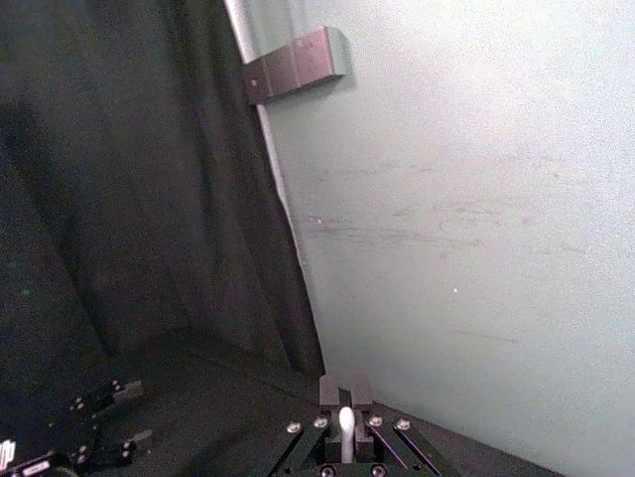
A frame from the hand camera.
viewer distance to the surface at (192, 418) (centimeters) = 59.9
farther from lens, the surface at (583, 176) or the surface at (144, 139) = surface at (144, 139)
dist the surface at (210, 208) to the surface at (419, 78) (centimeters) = 54.2
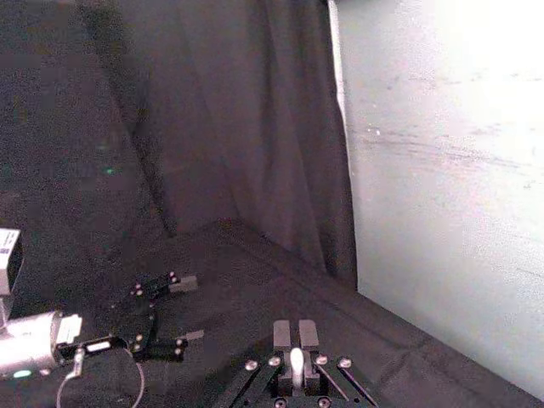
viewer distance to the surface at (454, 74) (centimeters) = 58.1
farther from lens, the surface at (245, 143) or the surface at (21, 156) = surface at (245, 143)
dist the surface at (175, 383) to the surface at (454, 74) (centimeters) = 65.7
